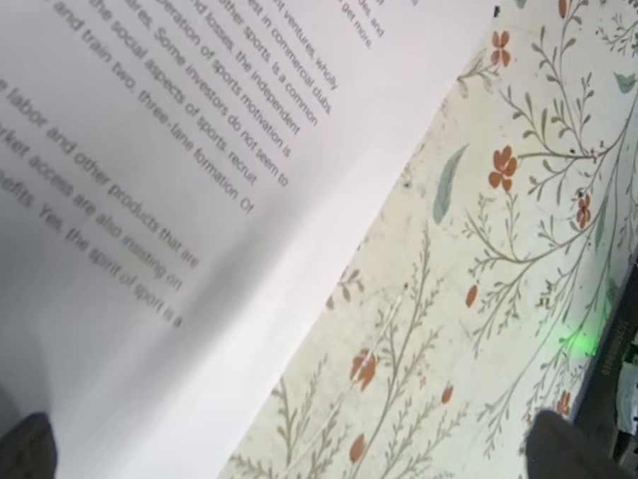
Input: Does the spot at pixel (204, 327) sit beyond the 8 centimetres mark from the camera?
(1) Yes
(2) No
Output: (1)
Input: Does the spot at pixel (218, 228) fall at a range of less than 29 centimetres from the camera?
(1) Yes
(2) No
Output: (1)
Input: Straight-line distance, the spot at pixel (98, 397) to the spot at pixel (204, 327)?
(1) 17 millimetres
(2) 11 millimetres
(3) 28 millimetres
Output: (3)
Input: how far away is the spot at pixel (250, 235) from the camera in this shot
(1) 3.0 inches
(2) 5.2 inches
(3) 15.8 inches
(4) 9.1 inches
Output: (2)
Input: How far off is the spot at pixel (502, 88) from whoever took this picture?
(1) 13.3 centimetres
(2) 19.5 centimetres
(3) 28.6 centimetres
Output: (2)
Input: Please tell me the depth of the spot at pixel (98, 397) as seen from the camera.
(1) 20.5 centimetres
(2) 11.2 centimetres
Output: (2)
